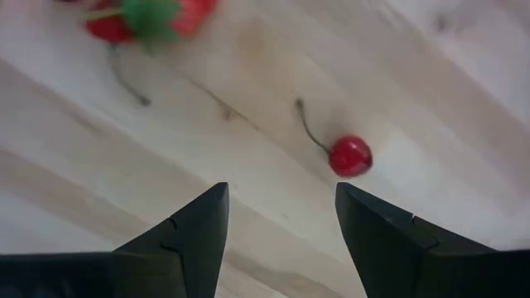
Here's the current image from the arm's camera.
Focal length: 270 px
**Question:** How far are the pincers' tips from the strawberry at pixel [149, 16]? In centimeters, please.
**Answer:** Measured at the fingertips, my distance to the strawberry at pixel [149, 16] is 9.1 centimetres.

**Question:** Left/right offset of the cherry at pixel [350, 156] with respect to the end effector? In centimeters, please.
**Answer:** The horizontal offset in the image from the tool tip to the cherry at pixel [350, 156] is 3.5 centimetres to the right.

**Question:** Give the along-axis distance from the fingertip plane to the cherry at pixel [350, 156]. In centimeters, please.
**Answer:** The approach-axis offset between the TCP and the cherry at pixel [350, 156] is 3.5 centimetres.

